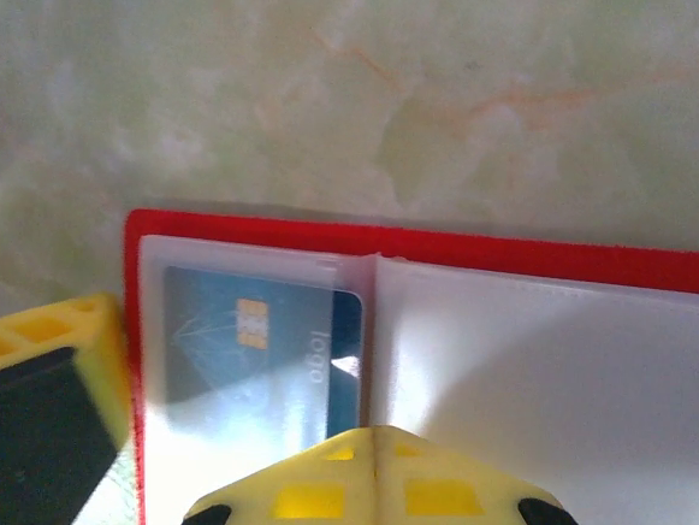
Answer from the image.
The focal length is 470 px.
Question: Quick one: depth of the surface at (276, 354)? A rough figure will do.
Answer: 11 centimetres

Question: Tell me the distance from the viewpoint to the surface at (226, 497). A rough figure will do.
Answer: 7 centimetres

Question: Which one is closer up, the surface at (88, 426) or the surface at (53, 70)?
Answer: the surface at (88, 426)

